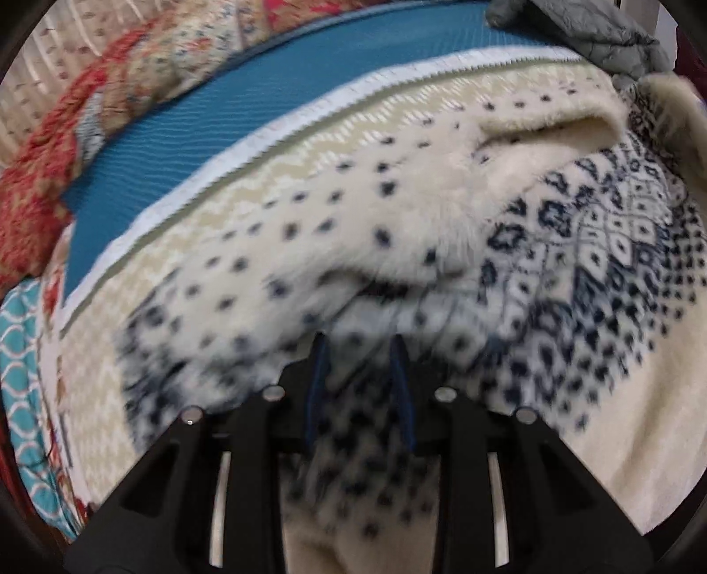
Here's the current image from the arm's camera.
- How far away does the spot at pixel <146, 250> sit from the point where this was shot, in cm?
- 19.3cm.
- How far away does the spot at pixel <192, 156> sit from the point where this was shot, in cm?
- 22.7cm.
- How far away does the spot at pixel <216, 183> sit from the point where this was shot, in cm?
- 19.7cm.
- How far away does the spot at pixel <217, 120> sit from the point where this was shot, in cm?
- 24.0cm.
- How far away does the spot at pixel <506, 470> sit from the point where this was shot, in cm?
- 5.7cm.
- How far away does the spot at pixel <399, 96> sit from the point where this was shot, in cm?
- 17.7cm.
